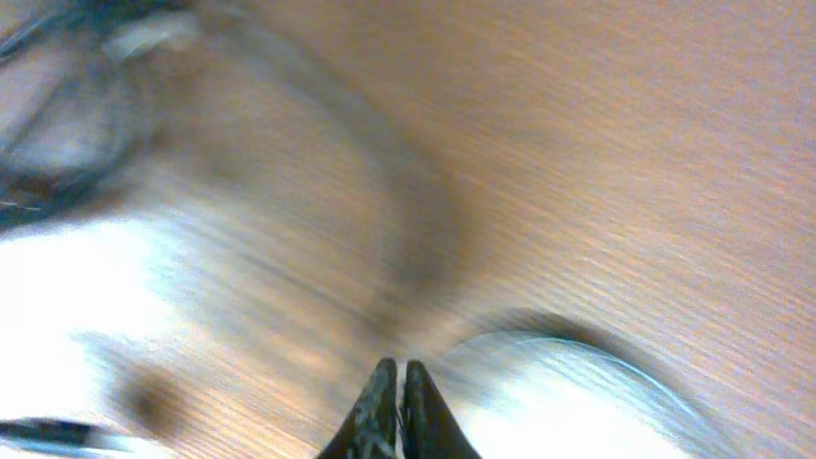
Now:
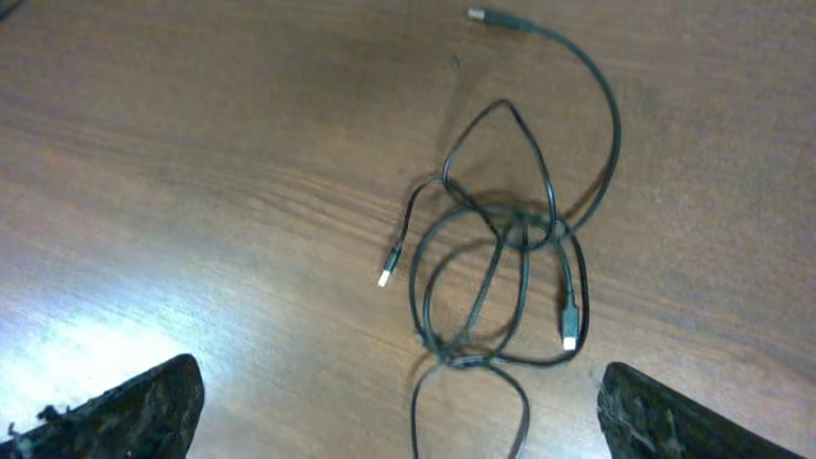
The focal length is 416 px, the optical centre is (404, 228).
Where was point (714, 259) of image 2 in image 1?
out of view
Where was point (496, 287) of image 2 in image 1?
out of view
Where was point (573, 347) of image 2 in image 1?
out of view
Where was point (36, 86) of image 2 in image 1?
out of view
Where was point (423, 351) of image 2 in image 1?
out of view
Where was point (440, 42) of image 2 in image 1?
out of view
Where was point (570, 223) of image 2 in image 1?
out of view
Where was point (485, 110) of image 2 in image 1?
out of view
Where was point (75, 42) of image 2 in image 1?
out of view
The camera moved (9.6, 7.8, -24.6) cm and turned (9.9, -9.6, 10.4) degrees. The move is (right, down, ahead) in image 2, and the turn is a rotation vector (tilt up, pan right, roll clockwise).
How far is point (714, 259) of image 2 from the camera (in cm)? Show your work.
In image 1: out of view, so can't triangulate
Depth by eye ≈ 27.2 cm
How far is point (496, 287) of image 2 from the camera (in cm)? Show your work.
In image 1: out of view, so can't triangulate
Depth by eye ≈ 30.5 cm
